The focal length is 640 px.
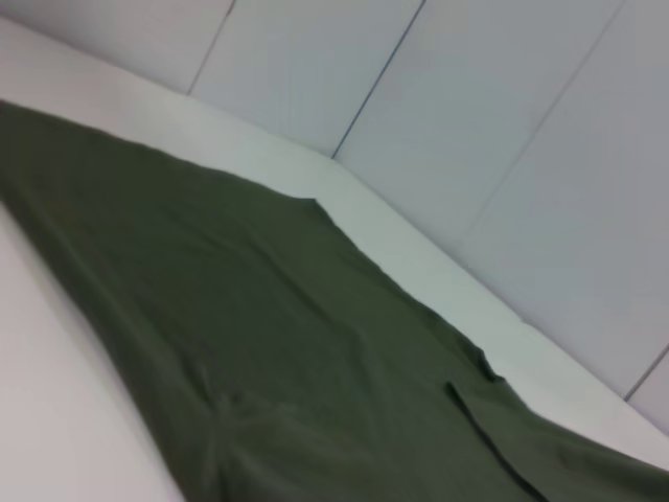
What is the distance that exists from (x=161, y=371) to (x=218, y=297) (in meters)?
0.138

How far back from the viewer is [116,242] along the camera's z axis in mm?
487

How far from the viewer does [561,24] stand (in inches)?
43.39

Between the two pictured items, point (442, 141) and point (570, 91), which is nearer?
point (570, 91)

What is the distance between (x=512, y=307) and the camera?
3.510ft

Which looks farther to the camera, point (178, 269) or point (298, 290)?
point (298, 290)

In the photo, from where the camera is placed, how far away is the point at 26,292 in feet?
1.219

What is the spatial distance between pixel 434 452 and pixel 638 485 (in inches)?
10.21

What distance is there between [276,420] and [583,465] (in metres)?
0.338

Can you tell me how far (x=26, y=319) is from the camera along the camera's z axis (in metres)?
0.350

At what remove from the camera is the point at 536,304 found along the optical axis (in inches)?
41.15

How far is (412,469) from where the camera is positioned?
42.7 cm

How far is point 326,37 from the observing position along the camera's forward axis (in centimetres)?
122.7

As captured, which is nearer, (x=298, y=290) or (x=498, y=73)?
(x=298, y=290)

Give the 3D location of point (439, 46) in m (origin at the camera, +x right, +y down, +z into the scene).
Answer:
(0.223, -0.417, 1.277)

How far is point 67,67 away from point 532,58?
76.4 cm

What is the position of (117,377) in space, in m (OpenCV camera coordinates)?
(-0.113, 0.066, 0.347)
